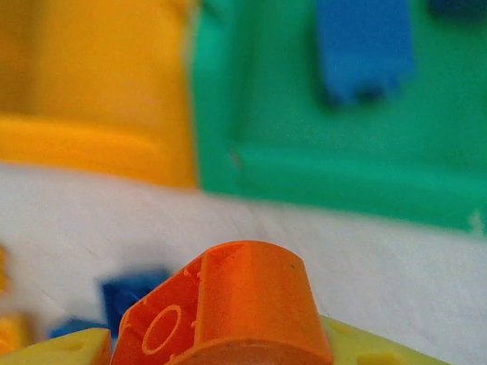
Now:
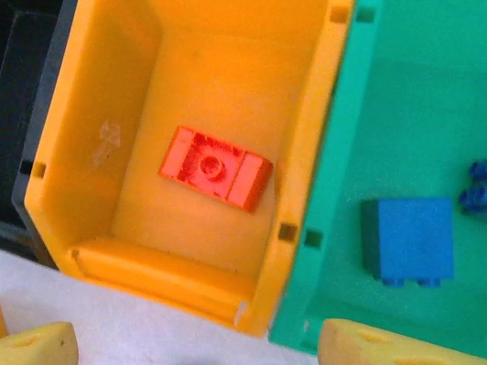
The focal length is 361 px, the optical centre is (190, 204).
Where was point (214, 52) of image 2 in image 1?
out of view
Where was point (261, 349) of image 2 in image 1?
[209, 220]
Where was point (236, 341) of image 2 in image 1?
[181, 215]
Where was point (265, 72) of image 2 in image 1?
out of view
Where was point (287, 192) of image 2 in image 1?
out of view
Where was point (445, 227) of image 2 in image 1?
[400, 9]
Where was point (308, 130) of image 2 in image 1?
out of view
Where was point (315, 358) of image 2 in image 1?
[270, 219]
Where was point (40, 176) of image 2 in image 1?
out of view
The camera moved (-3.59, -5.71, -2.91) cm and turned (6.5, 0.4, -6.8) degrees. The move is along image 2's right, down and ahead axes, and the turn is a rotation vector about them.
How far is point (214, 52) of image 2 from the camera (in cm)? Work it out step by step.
In image 1: out of view, so can't triangulate
Depth: about 23.0 cm
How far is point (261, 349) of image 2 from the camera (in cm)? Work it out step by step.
In image 1: (209, 220)
Lens distortion: small
Corrected for the turn = (209, 220) rotated by (-6.5, -0.4, 6.8) degrees = (202, 263)
Parallax in y = 263 - 349 = -86 px
Pixels from centre = 263 - 204 = 59 px
Depth = (focal length * move down - pixels from centre * move ahead) / parallax = (361 * (-5.71) - 59 * (-2.91)) / (-86) = (-2061.31 - (-171.69)) / (-86) = -1889.62 / (-86) = 22.0 cm
